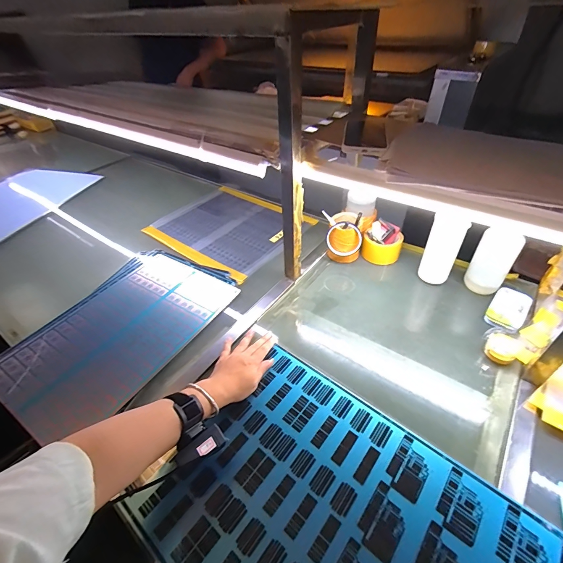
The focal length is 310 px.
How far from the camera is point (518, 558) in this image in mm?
383

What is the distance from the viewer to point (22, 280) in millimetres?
925

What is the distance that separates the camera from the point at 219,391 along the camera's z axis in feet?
1.62

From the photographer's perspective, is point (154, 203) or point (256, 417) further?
point (154, 203)

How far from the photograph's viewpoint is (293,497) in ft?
1.43

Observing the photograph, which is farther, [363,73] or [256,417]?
[363,73]

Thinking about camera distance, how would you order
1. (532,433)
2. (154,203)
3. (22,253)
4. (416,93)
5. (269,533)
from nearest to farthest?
(269,533)
(532,433)
(22,253)
(154,203)
(416,93)

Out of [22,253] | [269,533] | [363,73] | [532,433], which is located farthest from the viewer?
[22,253]

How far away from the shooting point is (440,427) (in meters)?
0.51

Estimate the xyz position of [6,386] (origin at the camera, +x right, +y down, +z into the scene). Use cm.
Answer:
(-48.8, 18.6, 55.5)

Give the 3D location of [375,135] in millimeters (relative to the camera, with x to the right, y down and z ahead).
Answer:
(234, -362, 777)

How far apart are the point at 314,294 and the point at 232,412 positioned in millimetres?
324

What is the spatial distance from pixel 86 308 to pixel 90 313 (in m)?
0.01

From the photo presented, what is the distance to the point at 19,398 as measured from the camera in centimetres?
54.3

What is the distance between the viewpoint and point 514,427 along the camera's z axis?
1.651ft

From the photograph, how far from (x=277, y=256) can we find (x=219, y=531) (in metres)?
0.58

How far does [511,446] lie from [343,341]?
30.7 cm

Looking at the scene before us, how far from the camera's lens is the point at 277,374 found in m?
0.58

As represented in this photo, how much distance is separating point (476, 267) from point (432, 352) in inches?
9.44

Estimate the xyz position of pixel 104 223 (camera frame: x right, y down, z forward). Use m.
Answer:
(-0.803, -0.263, 1.423)

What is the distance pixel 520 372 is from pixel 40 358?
0.90 m

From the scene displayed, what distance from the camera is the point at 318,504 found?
0.43 metres

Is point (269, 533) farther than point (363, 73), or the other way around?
point (363, 73)
